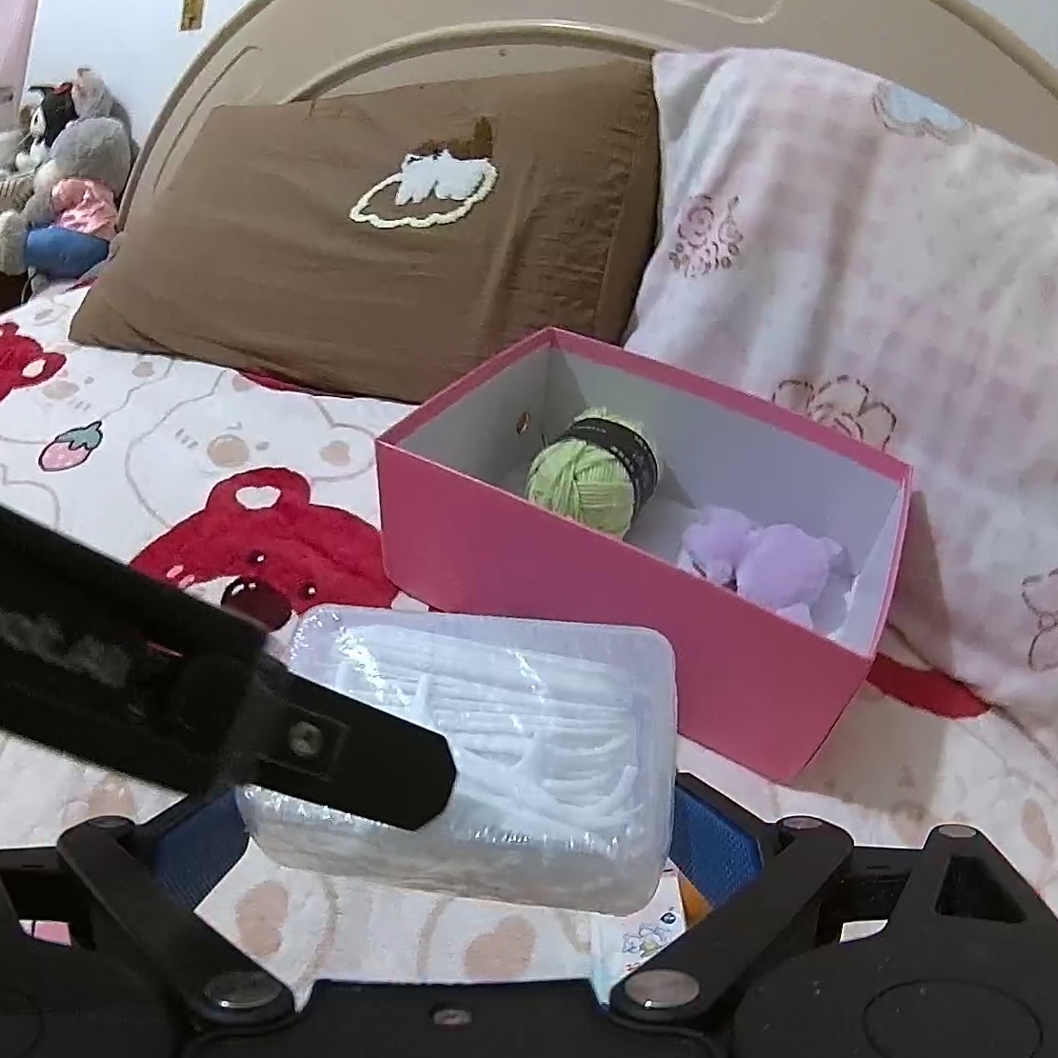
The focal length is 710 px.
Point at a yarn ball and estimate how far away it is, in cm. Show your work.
Location: (579, 482)
Endpoints: (532, 461), (634, 503)
Size in the image = sqrt((634 - 532)**2 + (503 - 461)**2) = 110 px
Actual size ~ 7.2 cm
Depth = focal length * actual size / size in the image = 710 * 7.2 / 110 = 46.5 cm
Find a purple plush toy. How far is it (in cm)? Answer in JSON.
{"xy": [780, 568], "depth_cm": 41.9}
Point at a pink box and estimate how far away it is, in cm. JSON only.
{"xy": [765, 688], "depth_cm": 32.1}
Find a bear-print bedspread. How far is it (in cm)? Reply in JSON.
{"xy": [229, 487], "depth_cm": 52.3}
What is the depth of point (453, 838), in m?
0.116
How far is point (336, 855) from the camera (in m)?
0.122
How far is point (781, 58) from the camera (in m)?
0.357
